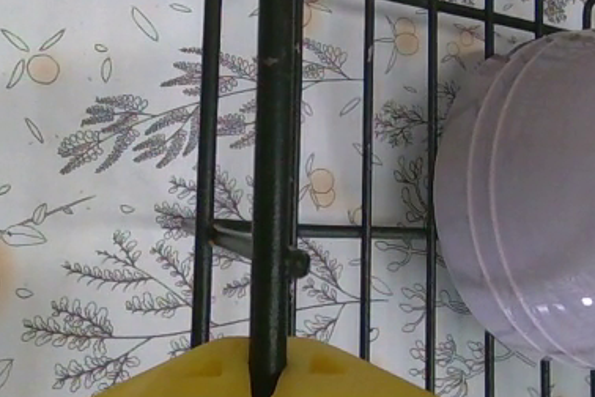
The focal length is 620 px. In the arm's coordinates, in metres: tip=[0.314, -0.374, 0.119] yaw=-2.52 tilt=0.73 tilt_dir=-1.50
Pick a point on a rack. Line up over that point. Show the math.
Rack: pixel (273, 79)
Where the gripper would land: (120, 306)
Error right in the image ≈ -0.007 m, after correcting for the viewing angle (in raw pixels, the point is right of the landing spot)
Error up in the image ≈ 0.040 m
Image right, in the arm's axes = (cos(yaw), sin(yaw)) = (cos(-2.52), sin(-2.52)) = (-0.813, -0.582)
Image up, in the arm's axes = (-sin(yaw), cos(yaw)) = (0.582, -0.813)
Move = error right × image right + error up × image up = -0.007 × (-0.813, -0.582) + 0.040 × (0.582, -0.813) = (0.029, -0.028) m
Target = tip + move = (0.314, -0.374) + (0.029, -0.028) = (0.343, -0.402) m
Length of the move = √(0.029² + (-0.028)²) = 0.040 m
Already lined up (within 0.02 m)? 0.040 ≥ 0.02, so no
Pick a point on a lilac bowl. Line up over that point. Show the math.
Lilac bowl: pixel (592, 191)
Where the gripper would land: (120, 306)
Error right in the image ≈ 0.103 m
Error up in the image ≈ 0.031 m
Image right, in the arm's axes = (cos(yaw), sin(yaw)) = (cos(-2.52), sin(-2.52)) = (-0.813, -0.582)
Image up, in the arm's axes = (-sin(yaw), cos(yaw)) = (0.582, -0.813)
Move = error right × image right + error up × image up = 0.103 × (-0.813, -0.582) + 0.031 × (0.582, -0.813) = (-0.066, -0.085) m
Target = tip + move = (0.314, -0.374) + (-0.066, -0.085) = (0.248, -0.459) m
Length of the move = √((-0.066)² + (-0.085)²) = 0.108 m
Already lined up (within 0.02 m)? 0.108 ≥ 0.02, so no
